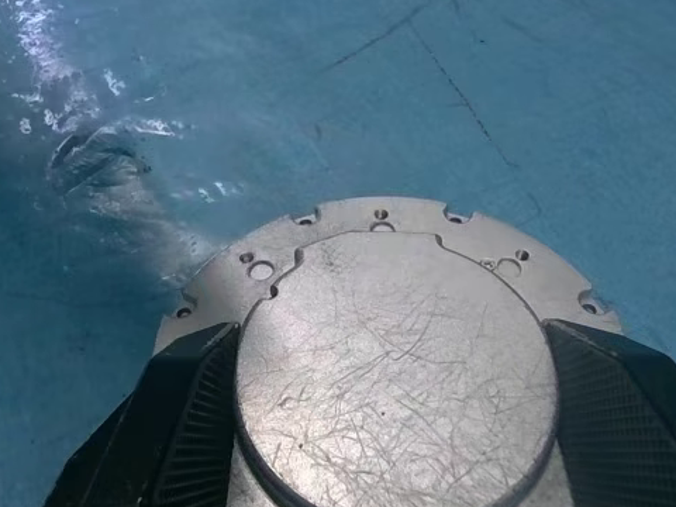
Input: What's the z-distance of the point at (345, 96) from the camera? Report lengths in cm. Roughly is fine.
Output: 21
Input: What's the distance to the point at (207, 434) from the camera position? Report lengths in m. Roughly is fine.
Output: 0.08
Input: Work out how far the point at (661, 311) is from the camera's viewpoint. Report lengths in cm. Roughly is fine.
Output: 16
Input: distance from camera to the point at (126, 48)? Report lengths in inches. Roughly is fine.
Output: 9
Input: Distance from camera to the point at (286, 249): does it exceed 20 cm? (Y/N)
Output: N
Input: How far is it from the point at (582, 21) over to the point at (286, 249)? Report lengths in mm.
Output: 195
